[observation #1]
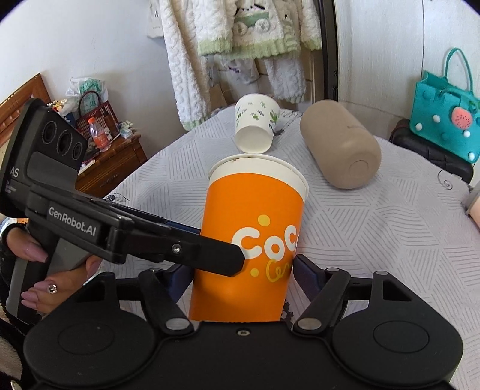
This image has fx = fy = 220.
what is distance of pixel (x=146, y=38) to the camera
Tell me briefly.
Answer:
Roughly 978 mm.
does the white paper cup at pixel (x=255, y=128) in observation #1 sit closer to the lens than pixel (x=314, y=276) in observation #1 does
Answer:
No.
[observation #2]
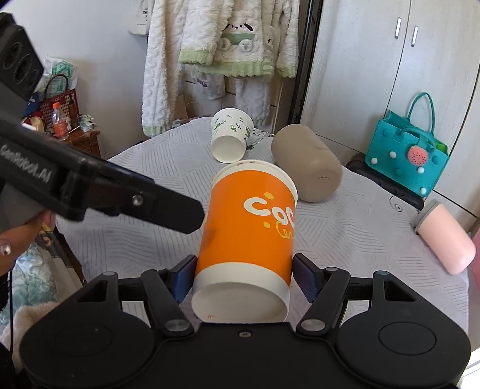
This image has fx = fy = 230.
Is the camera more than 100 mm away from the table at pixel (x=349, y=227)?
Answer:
Yes.
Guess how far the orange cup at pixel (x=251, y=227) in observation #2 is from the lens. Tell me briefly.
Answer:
About 134 mm from the camera.
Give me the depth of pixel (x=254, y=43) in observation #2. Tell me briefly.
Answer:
Close to 655 mm.
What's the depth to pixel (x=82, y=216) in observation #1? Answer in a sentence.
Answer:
The depth is 83 mm.
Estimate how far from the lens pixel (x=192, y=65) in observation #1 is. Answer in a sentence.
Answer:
The depth is 788 mm.
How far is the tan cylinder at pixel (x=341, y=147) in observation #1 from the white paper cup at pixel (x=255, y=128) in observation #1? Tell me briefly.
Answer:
Roughly 125 mm.
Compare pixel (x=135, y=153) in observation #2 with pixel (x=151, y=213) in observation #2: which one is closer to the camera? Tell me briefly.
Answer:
Should be pixel (x=151, y=213) in observation #2.
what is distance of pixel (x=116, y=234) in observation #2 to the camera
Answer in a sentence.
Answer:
It's about 229 mm away.
